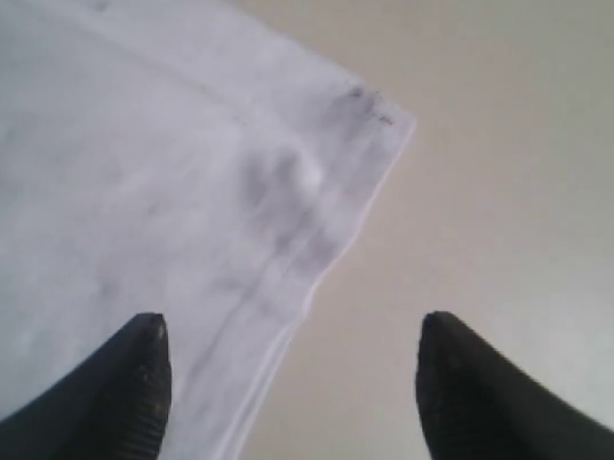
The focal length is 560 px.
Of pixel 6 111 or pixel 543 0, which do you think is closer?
pixel 6 111

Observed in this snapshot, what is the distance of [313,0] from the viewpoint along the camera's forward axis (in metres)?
0.215

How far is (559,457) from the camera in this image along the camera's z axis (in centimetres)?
7.1

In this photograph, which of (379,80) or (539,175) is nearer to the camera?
(379,80)

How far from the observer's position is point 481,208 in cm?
24.6

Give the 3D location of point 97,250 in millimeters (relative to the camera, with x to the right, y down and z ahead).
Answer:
(-73, 7, 197)

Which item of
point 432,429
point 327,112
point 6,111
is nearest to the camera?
point 432,429

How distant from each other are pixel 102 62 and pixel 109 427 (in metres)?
0.143

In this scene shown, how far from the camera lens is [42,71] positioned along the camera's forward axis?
186mm

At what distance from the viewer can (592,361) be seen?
0.889ft

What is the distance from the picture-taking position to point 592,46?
10.27 inches

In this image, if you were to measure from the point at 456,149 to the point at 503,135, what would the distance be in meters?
0.024

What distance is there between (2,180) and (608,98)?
25.8 cm

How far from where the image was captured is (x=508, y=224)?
0.251m

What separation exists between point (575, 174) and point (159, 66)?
0.620ft

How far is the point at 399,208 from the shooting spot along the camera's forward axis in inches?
9.19

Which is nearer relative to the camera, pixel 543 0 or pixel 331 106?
pixel 331 106

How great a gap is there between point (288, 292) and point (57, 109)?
10.6cm

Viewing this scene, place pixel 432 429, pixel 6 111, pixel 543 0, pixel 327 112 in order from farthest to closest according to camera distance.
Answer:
pixel 543 0
pixel 327 112
pixel 6 111
pixel 432 429

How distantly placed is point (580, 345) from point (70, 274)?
8.76 inches

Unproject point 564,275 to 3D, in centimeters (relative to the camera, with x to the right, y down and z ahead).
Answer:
(11.6, 2.0, 26.3)

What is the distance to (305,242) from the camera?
0.726 ft

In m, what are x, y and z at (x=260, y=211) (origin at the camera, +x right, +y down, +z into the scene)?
(-0.018, -0.007, 0.214)
